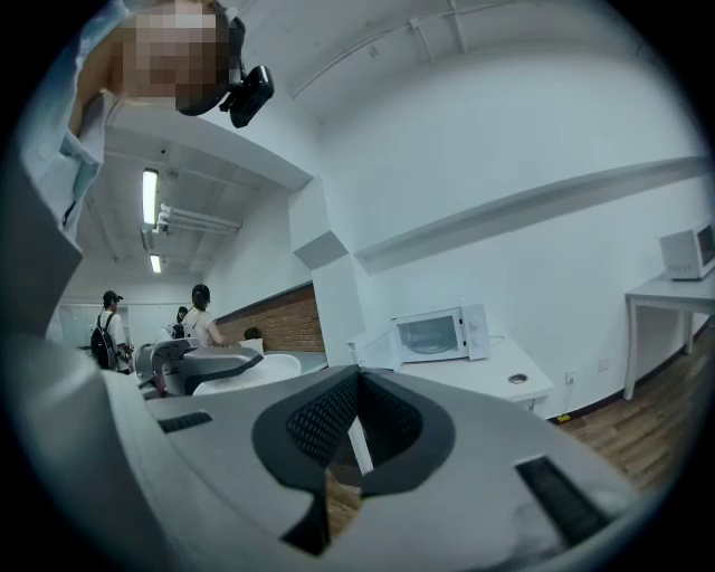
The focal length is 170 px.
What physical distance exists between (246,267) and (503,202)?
2793mm

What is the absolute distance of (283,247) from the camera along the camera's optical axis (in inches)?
64.85

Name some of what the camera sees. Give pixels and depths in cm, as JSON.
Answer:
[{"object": "microwave", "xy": [437, 332], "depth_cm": 72.2}]

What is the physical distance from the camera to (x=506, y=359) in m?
0.510

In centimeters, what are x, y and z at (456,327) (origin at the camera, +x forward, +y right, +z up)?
(66.8, 42.7, -19.7)

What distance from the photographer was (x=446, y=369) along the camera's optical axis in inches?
24.55

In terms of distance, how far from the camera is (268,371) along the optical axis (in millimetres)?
140

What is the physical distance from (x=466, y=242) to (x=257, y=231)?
230.7cm

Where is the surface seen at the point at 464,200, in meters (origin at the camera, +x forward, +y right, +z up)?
(0.752, 0.552, 0.432)

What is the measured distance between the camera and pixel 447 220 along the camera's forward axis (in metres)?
0.857

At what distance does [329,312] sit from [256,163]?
1.143 metres

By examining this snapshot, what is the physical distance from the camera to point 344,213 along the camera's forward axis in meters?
1.165

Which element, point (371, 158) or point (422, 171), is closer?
point (422, 171)

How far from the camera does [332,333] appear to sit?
1178 millimetres

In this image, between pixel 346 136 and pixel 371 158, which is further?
pixel 346 136

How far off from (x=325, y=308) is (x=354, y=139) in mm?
1382

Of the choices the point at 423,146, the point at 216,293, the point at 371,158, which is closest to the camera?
the point at 423,146

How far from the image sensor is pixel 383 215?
100.3 cm
